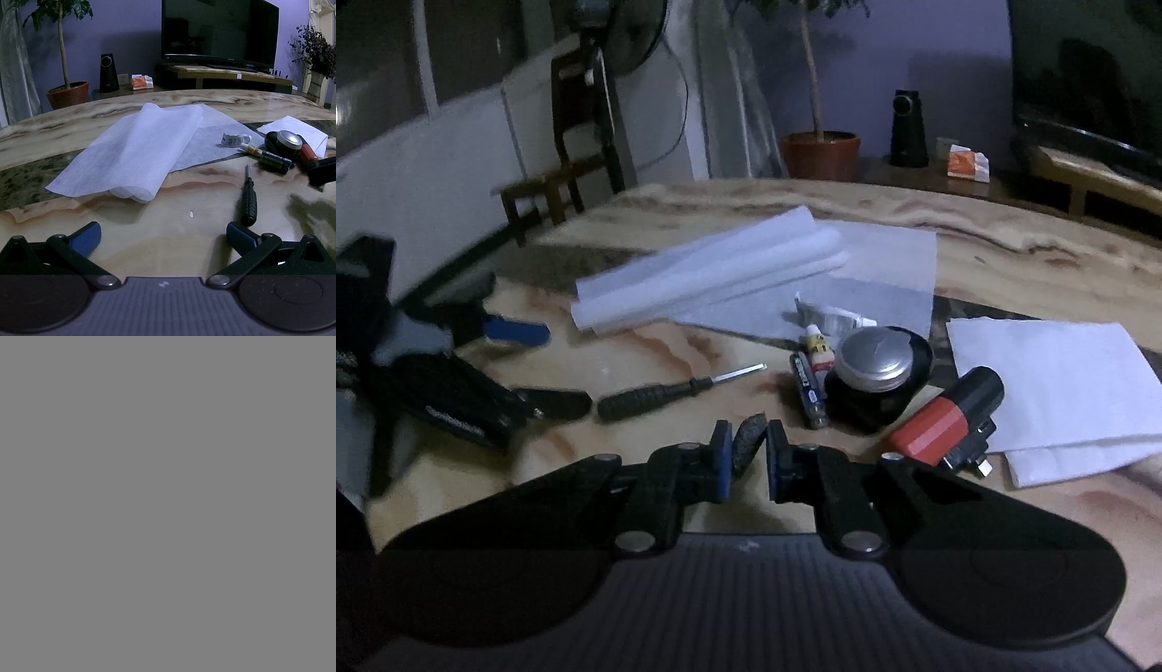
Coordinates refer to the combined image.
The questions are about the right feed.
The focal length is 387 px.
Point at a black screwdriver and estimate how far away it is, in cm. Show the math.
Pixel: (667, 396)
Endpoints: (596, 413), (765, 364)
Span in the image = √((765 − 596)² + (413 − 364)²) = 176 px
Real span ≈ 10.7 cm
Distance = focal length × real span ÷ span in the image = 387 × 10.7 ÷ 176 = 23.5 cm
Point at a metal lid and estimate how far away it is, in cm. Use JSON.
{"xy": [878, 373], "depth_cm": 16.9}
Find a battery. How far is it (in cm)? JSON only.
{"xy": [807, 393], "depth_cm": 19.2}
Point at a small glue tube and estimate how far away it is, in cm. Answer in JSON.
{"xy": [819, 344], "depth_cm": 23.3}
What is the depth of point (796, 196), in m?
0.50
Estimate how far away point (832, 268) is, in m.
0.32
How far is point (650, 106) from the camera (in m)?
1.10
